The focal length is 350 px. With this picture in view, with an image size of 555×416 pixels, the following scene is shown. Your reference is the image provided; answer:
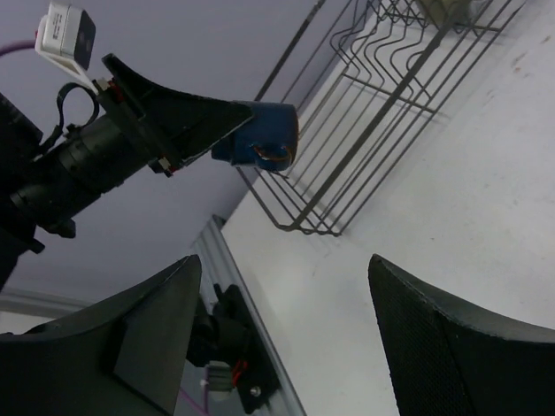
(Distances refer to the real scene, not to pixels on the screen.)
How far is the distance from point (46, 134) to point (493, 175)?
62.0 cm

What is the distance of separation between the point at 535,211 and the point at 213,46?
49.7cm

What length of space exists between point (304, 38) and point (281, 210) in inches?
11.96

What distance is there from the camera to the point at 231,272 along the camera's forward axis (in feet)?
2.05

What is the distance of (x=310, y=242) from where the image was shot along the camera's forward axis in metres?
0.51

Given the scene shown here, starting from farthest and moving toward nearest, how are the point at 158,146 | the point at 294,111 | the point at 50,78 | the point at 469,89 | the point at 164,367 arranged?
the point at 50,78 → the point at 469,89 → the point at 294,111 → the point at 158,146 → the point at 164,367

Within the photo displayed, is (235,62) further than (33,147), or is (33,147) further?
(235,62)

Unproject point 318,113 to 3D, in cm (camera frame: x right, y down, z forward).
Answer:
(7.2, -16.5, 61.3)

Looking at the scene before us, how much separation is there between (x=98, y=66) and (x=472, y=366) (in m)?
0.59

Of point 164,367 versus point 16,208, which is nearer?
point 164,367

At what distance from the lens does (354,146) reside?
1.223 feet

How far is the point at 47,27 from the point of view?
0.887ft

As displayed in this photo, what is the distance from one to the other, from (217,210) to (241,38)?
0.34 m

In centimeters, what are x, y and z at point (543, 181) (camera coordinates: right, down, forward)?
(24.7, -2.4, 31.5)

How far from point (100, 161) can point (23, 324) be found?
521 mm

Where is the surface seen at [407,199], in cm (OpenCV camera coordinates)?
(15.7, -1.0, 41.6)

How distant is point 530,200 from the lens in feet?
1.04

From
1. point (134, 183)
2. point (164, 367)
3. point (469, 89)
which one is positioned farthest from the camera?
point (134, 183)

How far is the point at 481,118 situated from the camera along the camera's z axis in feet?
1.25

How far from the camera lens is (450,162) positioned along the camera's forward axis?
15.40 inches

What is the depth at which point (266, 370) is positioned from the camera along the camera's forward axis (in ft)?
1.55

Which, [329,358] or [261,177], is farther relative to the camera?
[261,177]

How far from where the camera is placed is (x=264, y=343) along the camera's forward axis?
50.0cm
